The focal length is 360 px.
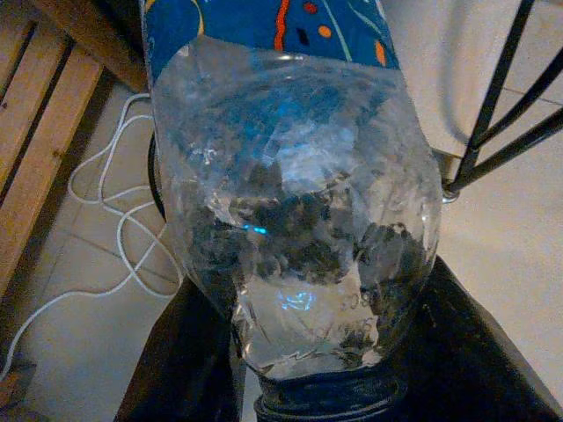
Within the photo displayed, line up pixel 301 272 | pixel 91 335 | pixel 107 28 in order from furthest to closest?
pixel 91 335, pixel 107 28, pixel 301 272

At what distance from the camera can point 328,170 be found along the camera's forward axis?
0.06 metres

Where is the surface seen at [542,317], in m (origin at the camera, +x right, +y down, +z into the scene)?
(0.414, 0.175, 0.557)

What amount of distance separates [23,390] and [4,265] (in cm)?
29.0

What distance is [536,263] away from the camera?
1.843 ft

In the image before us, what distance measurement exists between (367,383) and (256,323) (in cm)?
2.2

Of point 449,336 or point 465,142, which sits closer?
point 449,336

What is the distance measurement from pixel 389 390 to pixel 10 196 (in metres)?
0.73

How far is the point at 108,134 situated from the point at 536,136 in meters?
0.72

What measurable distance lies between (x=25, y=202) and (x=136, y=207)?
18.0cm

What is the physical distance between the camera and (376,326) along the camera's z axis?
63mm

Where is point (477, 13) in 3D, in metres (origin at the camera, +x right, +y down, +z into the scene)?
(0.313, -0.309, 0.559)

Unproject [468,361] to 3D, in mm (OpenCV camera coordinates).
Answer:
(31, 26, 58)

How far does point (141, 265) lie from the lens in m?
0.69

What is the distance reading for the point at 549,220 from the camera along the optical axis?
563mm

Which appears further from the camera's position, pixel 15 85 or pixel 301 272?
pixel 15 85

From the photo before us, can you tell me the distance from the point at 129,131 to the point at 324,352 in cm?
74.6

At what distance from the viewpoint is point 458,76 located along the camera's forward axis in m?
0.56

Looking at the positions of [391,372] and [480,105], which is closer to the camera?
[391,372]

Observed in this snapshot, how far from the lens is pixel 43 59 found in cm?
61.8

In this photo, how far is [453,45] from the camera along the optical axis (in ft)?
1.85

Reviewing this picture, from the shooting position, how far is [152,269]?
683 millimetres

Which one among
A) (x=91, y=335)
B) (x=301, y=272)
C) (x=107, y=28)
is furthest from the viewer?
(x=91, y=335)
